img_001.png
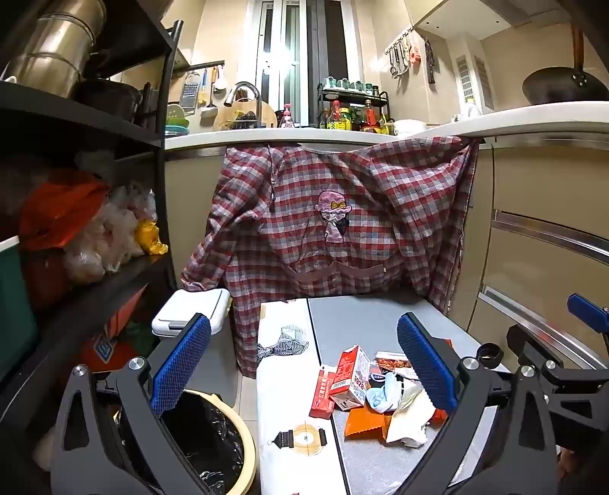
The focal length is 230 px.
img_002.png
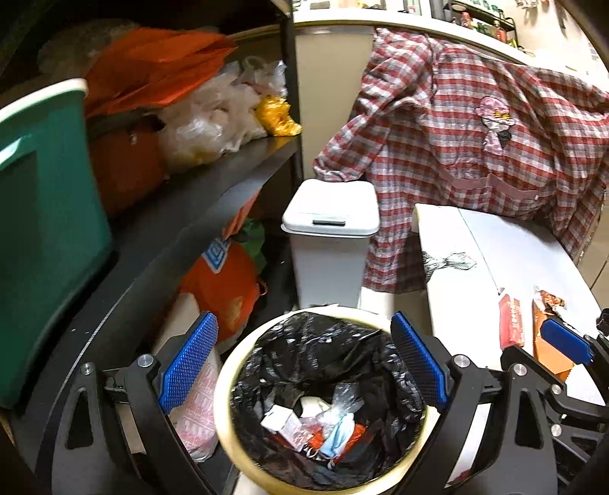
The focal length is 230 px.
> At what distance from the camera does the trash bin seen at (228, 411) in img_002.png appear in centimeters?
around 22.1 cm
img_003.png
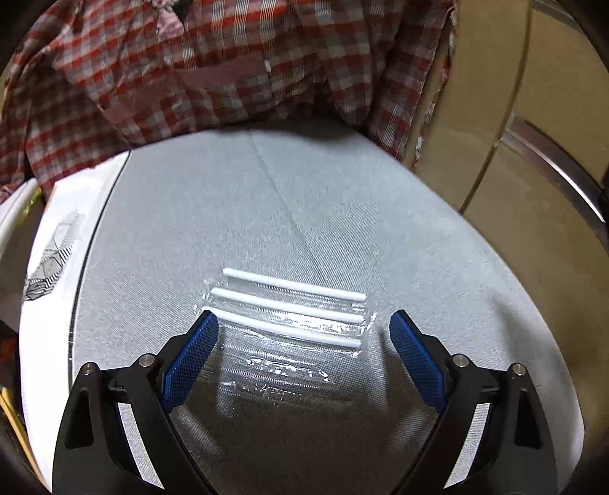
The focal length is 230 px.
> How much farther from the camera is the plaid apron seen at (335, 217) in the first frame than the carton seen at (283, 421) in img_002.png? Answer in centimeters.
35.9 cm
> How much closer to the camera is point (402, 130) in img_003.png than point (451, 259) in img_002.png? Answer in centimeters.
10.4 cm
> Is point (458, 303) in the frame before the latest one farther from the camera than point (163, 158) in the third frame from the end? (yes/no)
no
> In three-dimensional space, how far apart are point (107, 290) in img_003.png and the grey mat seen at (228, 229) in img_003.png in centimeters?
around 11.3 cm
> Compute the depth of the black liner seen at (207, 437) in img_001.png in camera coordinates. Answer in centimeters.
around 26.7 cm
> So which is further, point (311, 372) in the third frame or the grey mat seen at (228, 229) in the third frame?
the grey mat seen at (228, 229) in the third frame
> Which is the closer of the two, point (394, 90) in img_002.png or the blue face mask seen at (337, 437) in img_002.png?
the blue face mask seen at (337, 437) in img_002.png
